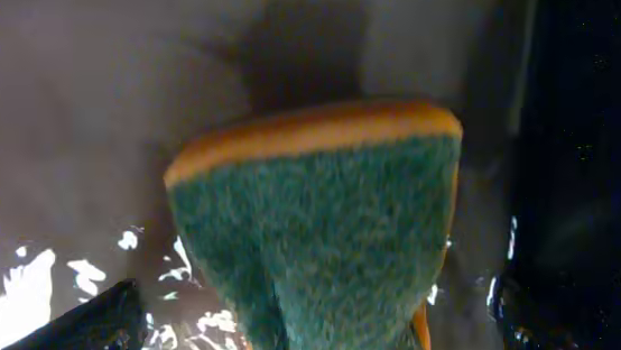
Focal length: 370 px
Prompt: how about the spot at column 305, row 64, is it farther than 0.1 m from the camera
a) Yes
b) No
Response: b

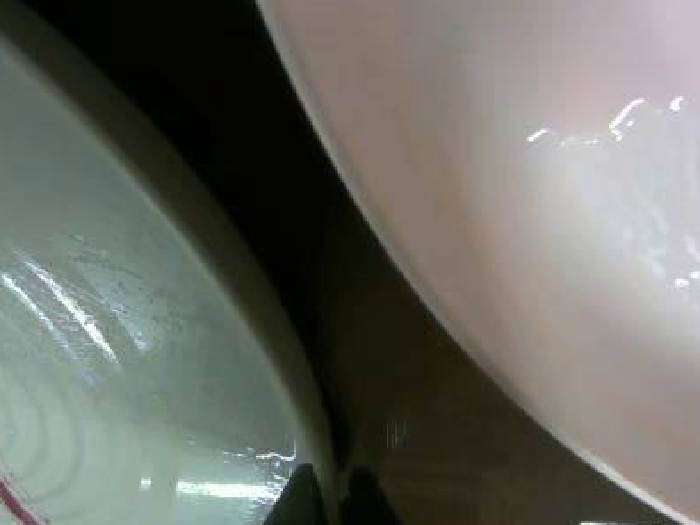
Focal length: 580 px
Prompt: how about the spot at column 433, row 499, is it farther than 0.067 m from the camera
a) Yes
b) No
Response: a

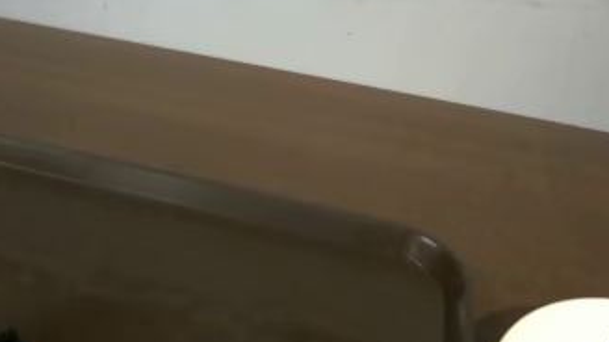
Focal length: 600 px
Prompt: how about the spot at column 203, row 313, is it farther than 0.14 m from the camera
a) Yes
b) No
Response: a

